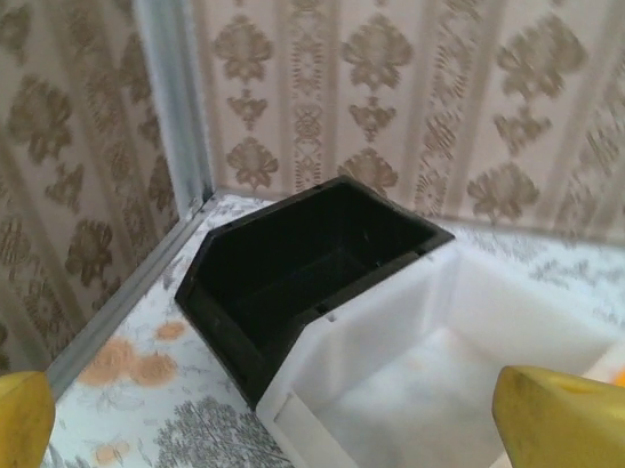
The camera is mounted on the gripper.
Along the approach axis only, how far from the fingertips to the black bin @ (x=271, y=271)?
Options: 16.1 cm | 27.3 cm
27.3 cm
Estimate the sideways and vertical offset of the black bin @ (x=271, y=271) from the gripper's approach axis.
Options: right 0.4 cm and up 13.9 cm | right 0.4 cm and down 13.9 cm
right 0.4 cm and down 13.9 cm
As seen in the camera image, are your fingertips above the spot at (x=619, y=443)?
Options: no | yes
yes
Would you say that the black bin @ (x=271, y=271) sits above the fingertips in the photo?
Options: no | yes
yes
